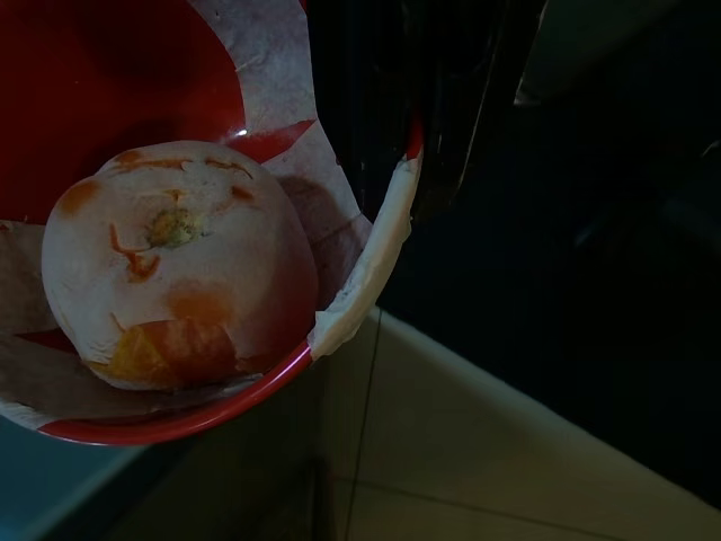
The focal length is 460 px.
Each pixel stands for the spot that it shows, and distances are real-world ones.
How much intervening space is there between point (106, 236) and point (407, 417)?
33.00 inches

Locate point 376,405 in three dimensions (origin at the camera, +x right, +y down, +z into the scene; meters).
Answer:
(0.031, 0.266, 0.869)

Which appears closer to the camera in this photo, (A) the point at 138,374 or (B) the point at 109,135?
(A) the point at 138,374

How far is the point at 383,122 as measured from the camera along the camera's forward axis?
0.073 m

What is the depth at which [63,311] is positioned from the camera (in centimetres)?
11.2

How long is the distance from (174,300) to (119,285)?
0.042ft

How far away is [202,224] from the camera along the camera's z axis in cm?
9.8

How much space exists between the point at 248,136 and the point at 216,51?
0.120 feet

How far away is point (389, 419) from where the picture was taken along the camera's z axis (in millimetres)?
867

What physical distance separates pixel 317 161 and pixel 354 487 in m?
0.848

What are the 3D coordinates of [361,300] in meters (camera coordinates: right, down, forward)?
(0.000, 0.006, 0.076)

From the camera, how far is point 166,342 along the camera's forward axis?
0.093 m

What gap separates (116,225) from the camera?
0.099 metres

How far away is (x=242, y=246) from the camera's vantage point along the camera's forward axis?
0.095 metres

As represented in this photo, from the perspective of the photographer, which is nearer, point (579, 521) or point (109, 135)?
point (109, 135)

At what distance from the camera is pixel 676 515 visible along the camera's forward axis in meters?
0.840

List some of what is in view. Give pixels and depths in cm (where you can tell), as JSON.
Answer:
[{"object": "pale round peeled fruit", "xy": [179, 264], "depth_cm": 9.2}, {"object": "red bowl", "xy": [135, 69]}]
